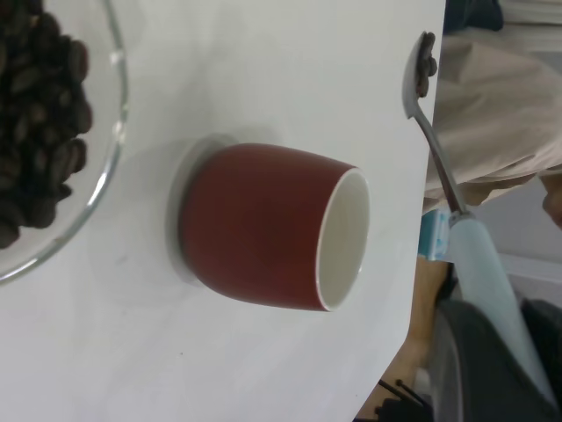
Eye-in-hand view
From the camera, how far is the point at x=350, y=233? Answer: 33.6 cm
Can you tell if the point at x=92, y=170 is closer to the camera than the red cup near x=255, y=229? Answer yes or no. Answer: yes
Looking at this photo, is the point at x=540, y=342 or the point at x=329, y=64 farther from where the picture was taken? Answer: the point at x=329, y=64
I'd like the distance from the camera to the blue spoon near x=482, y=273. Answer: 12.0 cm
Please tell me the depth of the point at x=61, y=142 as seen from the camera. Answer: 13.9 cm
